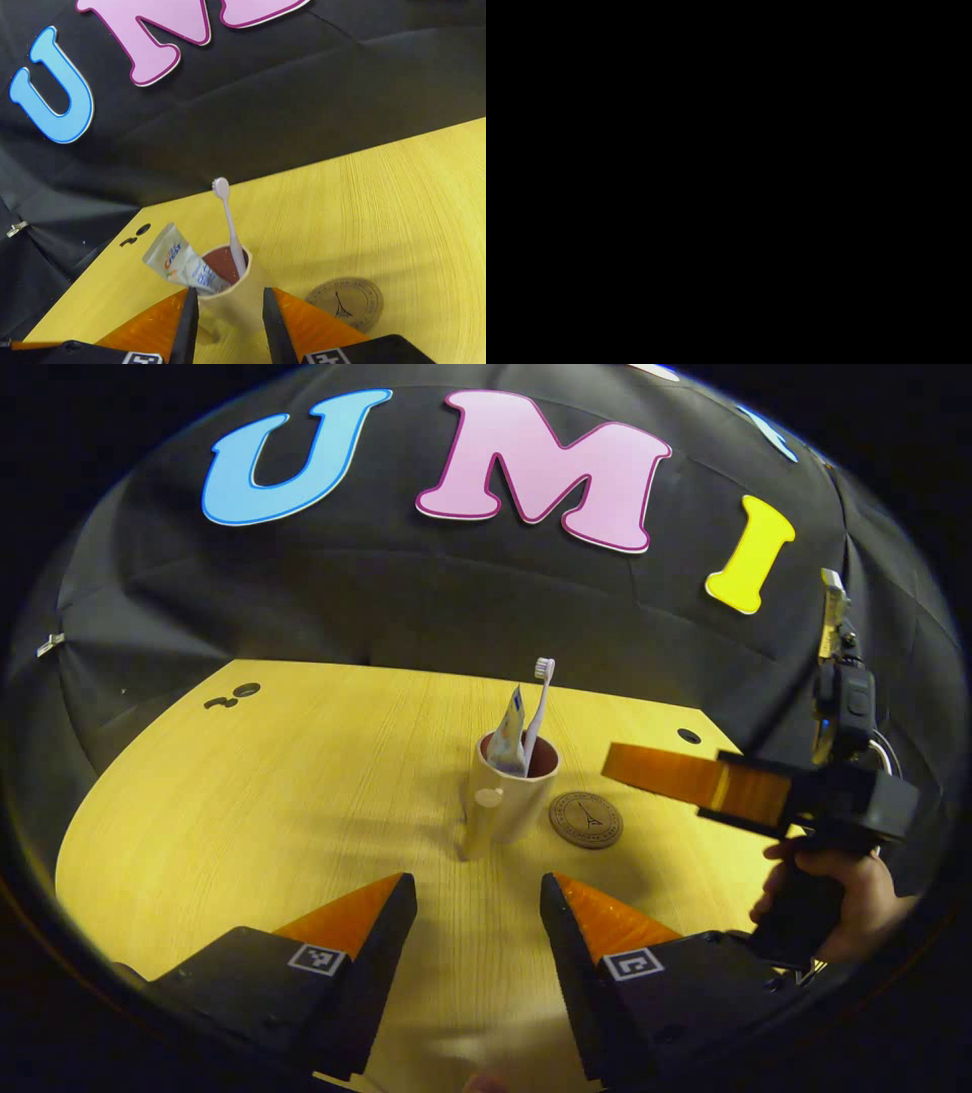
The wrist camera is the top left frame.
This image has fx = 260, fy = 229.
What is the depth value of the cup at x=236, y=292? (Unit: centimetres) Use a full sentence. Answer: Relative to the camera, the cup at x=236, y=292 sits at a depth of 19.8cm.
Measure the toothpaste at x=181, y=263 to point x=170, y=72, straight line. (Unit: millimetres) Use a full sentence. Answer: Measured point to point, the toothpaste at x=181, y=263 and point x=170, y=72 are 370mm apart.
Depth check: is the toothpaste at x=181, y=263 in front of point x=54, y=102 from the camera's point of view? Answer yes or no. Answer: yes
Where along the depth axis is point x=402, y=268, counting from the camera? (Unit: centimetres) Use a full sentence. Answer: The range from the camera to point x=402, y=268 is 20.8cm.
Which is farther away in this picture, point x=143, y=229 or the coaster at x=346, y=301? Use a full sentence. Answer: Ranking point x=143, y=229 and the coaster at x=346, y=301 by depth, the farther comes out as point x=143, y=229.
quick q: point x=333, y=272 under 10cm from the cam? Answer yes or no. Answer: no
